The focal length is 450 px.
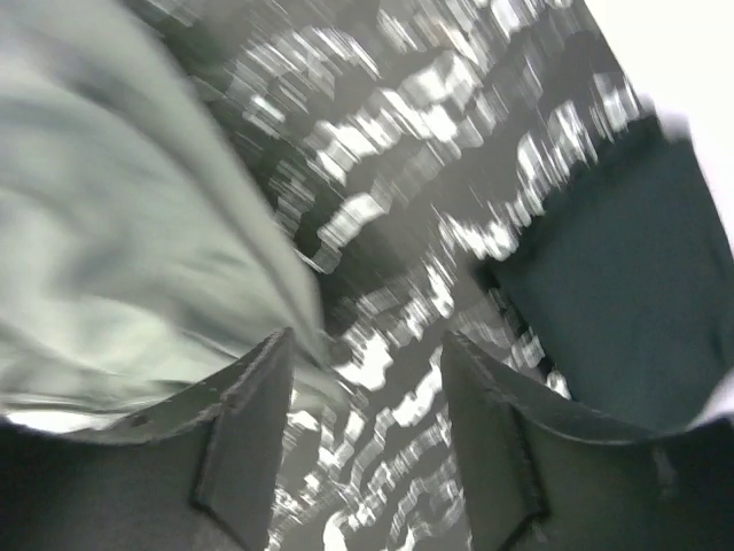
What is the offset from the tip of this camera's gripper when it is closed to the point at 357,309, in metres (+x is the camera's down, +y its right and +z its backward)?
(0.002, -0.009, -0.186)

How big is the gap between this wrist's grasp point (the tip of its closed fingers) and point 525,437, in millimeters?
82

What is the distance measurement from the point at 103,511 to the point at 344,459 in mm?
312

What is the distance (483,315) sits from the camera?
1.230 feet

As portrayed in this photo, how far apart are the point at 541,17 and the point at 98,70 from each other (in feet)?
1.107

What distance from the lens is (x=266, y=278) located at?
308 millimetres

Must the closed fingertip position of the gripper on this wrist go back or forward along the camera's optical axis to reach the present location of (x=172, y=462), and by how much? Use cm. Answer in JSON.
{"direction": "back", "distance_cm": 9.1}

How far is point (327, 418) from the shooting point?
33.4 centimetres

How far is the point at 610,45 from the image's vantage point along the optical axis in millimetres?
401

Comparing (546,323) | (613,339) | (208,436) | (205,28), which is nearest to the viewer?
(208,436)

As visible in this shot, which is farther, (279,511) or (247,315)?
(279,511)

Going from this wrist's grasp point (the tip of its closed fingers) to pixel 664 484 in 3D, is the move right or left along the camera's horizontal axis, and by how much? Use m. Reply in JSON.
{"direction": "right", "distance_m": 0.029}

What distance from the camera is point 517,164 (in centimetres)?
37.6

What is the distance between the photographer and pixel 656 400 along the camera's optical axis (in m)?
0.416

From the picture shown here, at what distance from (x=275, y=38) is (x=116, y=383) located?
242 mm

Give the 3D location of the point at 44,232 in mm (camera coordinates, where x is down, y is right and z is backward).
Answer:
(-24, -161, -218)

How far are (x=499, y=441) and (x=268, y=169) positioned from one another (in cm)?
26.3

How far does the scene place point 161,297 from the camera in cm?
25.2

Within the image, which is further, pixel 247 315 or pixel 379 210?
pixel 379 210

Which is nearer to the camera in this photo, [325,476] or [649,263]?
[325,476]

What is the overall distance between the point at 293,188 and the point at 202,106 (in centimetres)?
7.7

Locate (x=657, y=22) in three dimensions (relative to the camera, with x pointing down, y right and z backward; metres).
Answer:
(-0.209, 0.232, -0.360)

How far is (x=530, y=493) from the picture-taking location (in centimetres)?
6.7

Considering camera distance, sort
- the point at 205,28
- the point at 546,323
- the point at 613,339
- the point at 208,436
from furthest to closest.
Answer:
the point at 613,339 → the point at 546,323 → the point at 205,28 → the point at 208,436

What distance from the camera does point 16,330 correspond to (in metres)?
0.221

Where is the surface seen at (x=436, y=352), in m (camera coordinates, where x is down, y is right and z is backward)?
(0.058, 0.052, -0.362)

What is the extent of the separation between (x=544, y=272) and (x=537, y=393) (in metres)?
0.267
